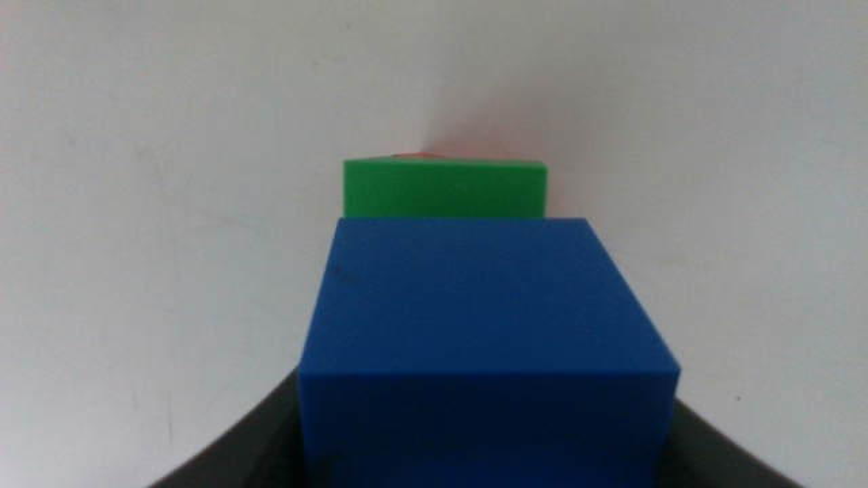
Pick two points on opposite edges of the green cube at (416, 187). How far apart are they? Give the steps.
Physical span ~ 5.2 cm
Endpoints: (343, 187), (545, 187)
Span in the image = 545 - 343 = 202 px
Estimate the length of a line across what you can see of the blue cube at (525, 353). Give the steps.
Physical span ~ 5.1 cm
Endpoints: (304, 353), (669, 353)
Span in the image = 669 - 304 = 365 px
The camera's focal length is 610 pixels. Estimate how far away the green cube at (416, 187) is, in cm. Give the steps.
Depth = focal length * physical span / span in the image = 610 * 5.2 / 202 = 15.7 cm
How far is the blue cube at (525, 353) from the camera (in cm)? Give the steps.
Depth = focal length * physical span / span in the image = 610 * 5.1 / 365 = 8.5 cm
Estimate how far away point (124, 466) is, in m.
0.274
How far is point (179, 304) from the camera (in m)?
0.264
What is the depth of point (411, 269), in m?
0.102
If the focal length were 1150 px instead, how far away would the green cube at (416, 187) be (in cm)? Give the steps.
Depth = focal length * physical span / span in the image = 1150 * 5.2 / 202 = 29.6 cm
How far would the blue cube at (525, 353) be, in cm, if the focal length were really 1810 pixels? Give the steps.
Depth = focal length * physical span / span in the image = 1810 * 5.1 / 365 = 25.3 cm
